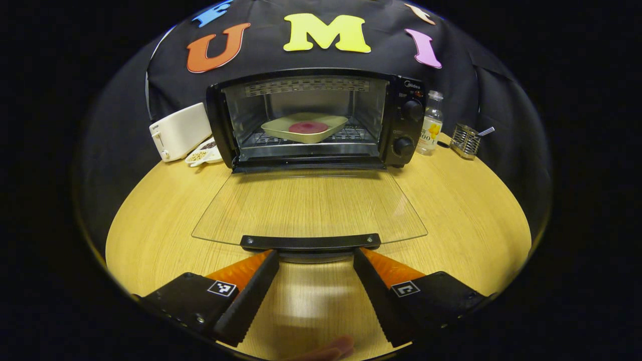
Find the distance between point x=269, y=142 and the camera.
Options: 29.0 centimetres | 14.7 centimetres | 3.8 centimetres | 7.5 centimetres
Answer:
29.0 centimetres
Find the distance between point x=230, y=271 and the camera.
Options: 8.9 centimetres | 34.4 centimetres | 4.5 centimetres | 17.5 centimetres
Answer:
8.9 centimetres
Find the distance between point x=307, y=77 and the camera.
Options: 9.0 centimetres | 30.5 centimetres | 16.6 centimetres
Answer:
16.6 centimetres
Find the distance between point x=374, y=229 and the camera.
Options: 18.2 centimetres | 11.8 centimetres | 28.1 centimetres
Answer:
18.2 centimetres
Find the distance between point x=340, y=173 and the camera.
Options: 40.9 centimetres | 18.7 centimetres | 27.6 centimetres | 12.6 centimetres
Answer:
27.6 centimetres
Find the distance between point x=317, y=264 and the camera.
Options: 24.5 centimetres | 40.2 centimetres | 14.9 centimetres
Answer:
14.9 centimetres
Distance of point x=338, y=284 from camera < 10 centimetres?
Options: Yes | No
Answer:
No
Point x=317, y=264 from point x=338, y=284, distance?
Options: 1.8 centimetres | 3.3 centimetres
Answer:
3.3 centimetres
